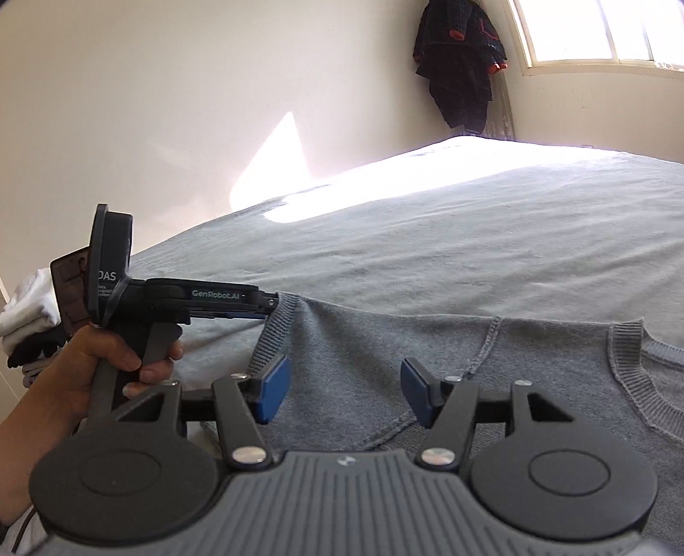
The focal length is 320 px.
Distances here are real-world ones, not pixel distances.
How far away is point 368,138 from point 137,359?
6.164 ft

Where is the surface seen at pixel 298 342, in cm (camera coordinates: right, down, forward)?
(-3.8, 5.5, 27.4)

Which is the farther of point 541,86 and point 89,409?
point 541,86

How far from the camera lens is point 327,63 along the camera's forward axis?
1.553 metres

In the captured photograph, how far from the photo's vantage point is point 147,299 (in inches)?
7.76

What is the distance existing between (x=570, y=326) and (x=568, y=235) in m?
0.212

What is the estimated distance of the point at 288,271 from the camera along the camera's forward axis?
449 mm

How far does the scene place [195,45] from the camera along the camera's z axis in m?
1.141

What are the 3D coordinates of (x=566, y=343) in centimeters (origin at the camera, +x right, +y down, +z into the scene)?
(16.2, 4.6, 18.8)

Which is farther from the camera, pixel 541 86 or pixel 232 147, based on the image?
pixel 541 86

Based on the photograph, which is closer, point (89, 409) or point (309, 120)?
point (89, 409)

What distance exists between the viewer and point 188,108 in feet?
4.045

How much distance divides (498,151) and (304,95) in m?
1.085

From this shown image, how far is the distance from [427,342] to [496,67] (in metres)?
2.201

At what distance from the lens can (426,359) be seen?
0.229m

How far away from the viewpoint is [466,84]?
5.594ft

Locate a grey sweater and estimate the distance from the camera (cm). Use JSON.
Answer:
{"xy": [492, 369], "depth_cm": 19.9}

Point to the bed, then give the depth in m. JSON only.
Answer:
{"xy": [450, 239], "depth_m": 0.412}

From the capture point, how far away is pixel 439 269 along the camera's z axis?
34.7 centimetres
